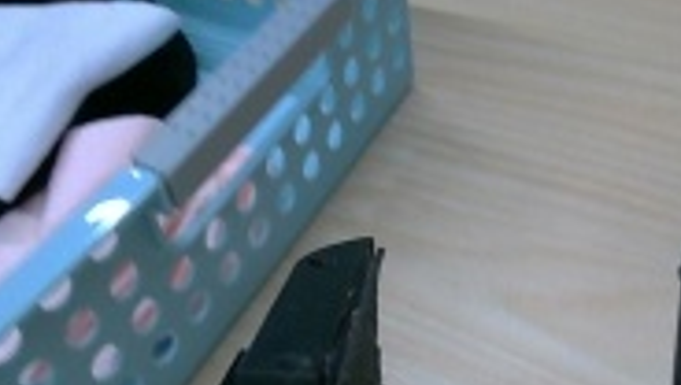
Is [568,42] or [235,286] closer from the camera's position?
[235,286]

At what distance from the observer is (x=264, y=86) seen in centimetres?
20.3

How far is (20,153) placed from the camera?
27.1 cm

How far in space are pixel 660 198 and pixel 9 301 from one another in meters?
0.19

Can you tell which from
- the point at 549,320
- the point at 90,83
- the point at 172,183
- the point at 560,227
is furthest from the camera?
the point at 90,83

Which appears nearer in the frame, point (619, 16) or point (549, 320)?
point (549, 320)

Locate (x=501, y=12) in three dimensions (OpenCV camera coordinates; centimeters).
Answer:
(6.9, -7.6, 34.2)

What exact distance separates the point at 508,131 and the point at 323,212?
7.4cm

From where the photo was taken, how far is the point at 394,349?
0.24m

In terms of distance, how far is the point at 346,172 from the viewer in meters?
0.29

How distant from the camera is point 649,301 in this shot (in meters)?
0.23

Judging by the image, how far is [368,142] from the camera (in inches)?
11.62

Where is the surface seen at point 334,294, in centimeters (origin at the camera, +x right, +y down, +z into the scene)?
(0.0, 1.1, 8.8)

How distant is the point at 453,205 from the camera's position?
0.891 feet

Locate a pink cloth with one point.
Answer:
(72, 205)

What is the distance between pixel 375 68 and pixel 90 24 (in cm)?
9.9

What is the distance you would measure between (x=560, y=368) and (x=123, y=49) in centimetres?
17.9

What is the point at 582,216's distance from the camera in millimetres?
258
